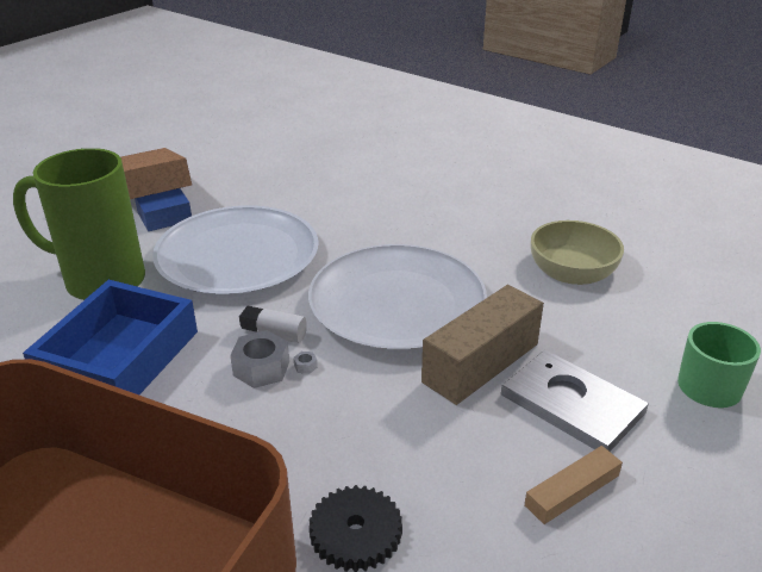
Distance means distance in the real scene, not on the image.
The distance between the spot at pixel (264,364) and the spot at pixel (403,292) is 156 millimeters.
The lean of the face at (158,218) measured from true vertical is 0 deg.
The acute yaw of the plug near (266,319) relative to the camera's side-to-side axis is 18 deg.
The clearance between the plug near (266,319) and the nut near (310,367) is 16 millimeters.
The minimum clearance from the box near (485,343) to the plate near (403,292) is 6 millimeters.
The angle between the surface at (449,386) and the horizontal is 90 deg.
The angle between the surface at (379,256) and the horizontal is 27 deg.
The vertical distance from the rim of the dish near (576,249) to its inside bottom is 21 millimeters.
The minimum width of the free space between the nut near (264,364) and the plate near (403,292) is 37 millimeters.
